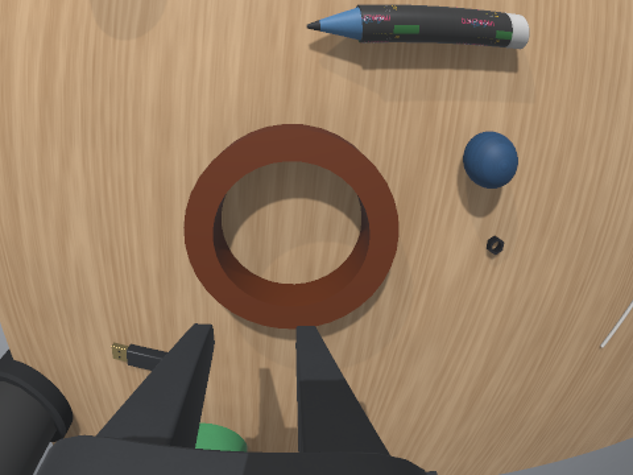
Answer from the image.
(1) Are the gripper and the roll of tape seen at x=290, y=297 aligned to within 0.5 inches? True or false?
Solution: False.
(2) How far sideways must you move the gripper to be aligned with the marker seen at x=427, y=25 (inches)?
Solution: 3.0 inches to the right, roughly.
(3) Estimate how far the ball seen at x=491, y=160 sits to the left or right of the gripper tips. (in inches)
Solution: About 4.3 inches to the right.
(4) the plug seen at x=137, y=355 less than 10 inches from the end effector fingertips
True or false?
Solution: True.
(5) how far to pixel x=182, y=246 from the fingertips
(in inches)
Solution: 3.9 inches, roughly.
